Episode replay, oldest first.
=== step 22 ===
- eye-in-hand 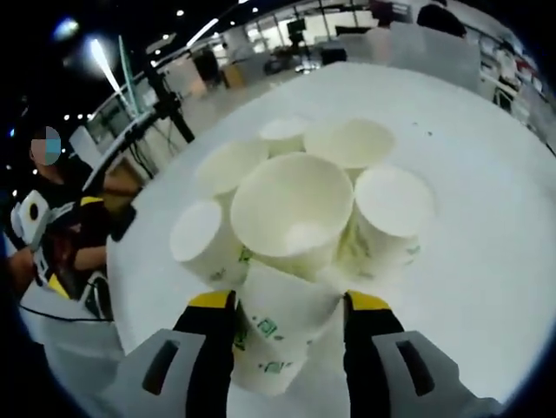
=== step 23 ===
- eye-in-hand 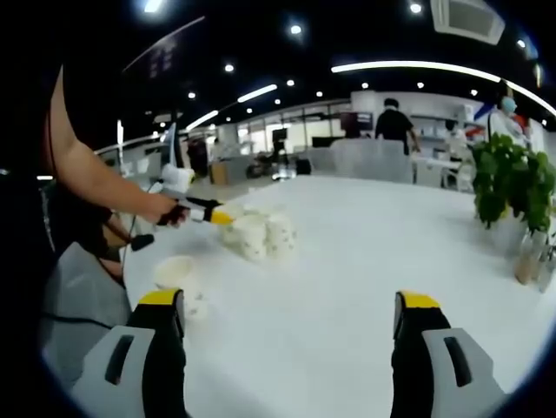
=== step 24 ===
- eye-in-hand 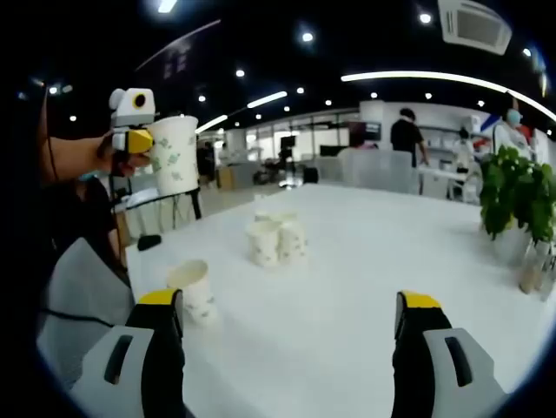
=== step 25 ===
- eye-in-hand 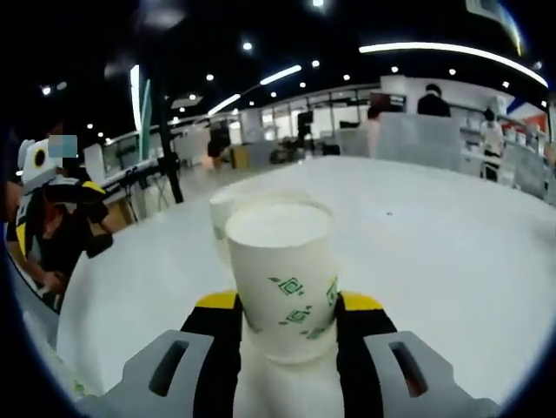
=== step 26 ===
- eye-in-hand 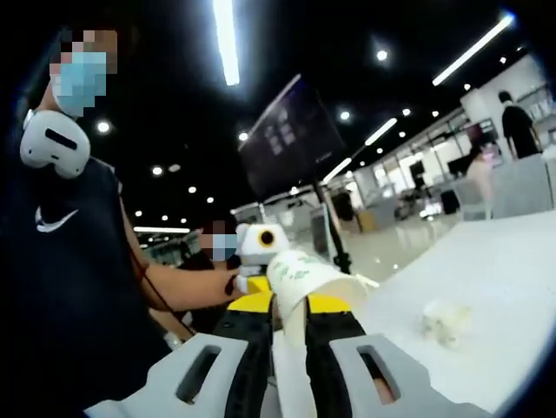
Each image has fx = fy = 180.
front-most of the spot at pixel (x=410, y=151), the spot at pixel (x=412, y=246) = spot at pixel (x=412, y=246)
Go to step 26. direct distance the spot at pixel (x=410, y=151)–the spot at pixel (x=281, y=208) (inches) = 183
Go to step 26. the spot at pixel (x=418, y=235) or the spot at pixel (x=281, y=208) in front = spot at pixel (x=418, y=235)
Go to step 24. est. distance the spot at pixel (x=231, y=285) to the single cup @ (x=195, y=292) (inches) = 5
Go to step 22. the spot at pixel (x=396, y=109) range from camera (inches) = 11
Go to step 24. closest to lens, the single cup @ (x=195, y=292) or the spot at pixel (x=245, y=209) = single cup @ (x=195, y=292)
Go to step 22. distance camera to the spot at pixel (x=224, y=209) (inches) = 5
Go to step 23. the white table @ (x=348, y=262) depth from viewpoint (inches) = 14
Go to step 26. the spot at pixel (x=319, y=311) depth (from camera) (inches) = 3
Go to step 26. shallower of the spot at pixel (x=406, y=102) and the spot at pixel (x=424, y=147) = spot at pixel (x=406, y=102)
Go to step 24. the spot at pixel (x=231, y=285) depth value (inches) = 13
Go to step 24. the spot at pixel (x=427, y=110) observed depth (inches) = 123
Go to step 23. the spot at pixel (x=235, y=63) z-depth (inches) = 102
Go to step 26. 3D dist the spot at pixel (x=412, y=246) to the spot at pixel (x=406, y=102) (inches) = 122
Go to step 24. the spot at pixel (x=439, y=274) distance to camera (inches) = 11
